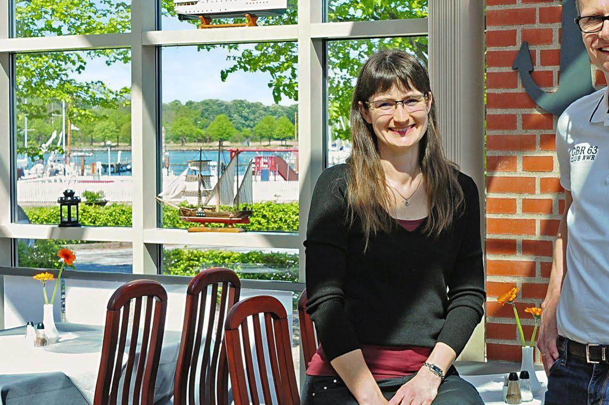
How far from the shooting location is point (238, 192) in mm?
4558

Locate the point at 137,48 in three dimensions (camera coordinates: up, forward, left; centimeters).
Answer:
(75, 468, 80)

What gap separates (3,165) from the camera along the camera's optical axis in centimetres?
512

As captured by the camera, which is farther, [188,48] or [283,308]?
[188,48]

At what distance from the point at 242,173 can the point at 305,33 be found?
74 centimetres

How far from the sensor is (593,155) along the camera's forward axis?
2039 mm

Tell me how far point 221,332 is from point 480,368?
1.07 metres

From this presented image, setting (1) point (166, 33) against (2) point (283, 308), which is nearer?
(2) point (283, 308)

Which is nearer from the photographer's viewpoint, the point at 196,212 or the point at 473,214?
the point at 473,214

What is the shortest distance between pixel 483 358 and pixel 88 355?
4.97 feet

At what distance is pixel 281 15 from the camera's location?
14.4ft

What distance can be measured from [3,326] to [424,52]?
2.68m

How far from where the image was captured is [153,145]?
4.73 m

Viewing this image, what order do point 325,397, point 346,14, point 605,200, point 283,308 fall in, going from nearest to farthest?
point 605,200
point 325,397
point 283,308
point 346,14

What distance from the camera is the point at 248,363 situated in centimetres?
291

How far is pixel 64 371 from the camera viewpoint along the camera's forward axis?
11.4 feet

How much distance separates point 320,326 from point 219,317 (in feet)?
4.28

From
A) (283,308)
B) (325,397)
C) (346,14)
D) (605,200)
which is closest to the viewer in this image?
(605,200)

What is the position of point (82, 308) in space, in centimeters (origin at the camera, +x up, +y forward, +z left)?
(-53, 487, 111)

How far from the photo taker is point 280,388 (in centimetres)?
297

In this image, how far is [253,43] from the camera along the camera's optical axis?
4478mm

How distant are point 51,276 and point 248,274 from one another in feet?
3.17

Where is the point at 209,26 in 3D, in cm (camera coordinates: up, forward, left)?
(84, 458, 45)
